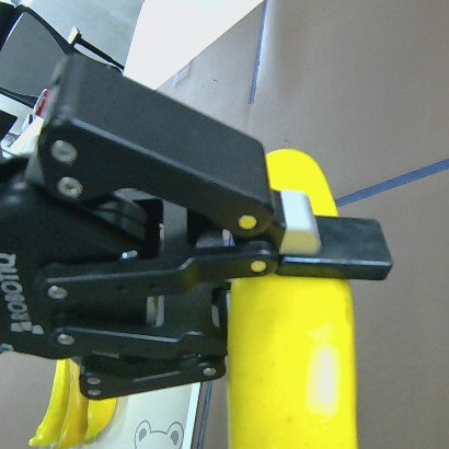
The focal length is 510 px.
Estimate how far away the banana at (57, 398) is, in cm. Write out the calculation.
Actual span: about 12.2 cm
Edges: (41, 446), (68, 367)
Apparent span = sqrt((68 - 41)^2 + (446 - 367)^2) = 83 px
Depth = focal length * actual span / apparent span = 510 * 12.2 / 83 = 75.0 cm
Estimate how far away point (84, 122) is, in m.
0.122
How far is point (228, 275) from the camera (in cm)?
16.3
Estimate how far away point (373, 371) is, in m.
0.393
